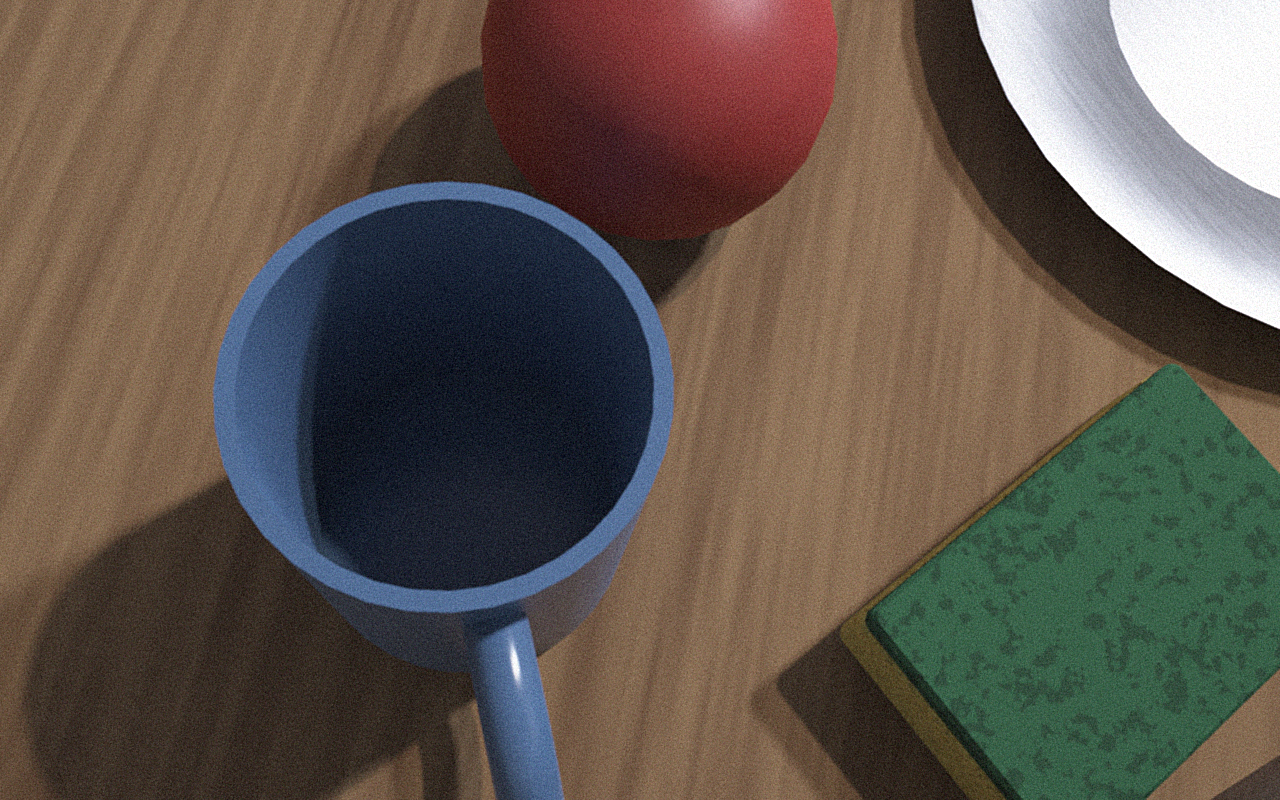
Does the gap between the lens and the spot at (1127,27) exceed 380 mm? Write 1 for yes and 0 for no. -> 0
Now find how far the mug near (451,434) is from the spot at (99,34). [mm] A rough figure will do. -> 132 mm
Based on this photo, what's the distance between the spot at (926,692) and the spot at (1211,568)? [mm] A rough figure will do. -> 65 mm
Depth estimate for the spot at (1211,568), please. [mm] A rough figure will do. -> 237 mm
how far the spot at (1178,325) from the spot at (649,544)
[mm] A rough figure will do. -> 140 mm
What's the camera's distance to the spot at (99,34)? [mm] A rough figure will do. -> 280 mm
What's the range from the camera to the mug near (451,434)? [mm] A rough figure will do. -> 253 mm
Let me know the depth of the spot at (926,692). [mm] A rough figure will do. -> 225 mm
